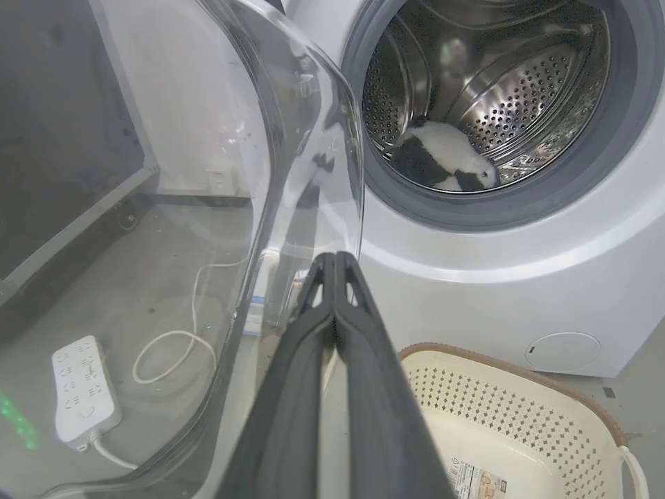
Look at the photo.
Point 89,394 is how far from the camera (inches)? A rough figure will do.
25 in
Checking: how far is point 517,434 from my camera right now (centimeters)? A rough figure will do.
51 cm
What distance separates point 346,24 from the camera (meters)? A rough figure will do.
0.35 m
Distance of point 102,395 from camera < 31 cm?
nope
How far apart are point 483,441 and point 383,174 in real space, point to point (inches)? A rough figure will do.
17 in
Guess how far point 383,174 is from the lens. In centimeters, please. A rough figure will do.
46 cm
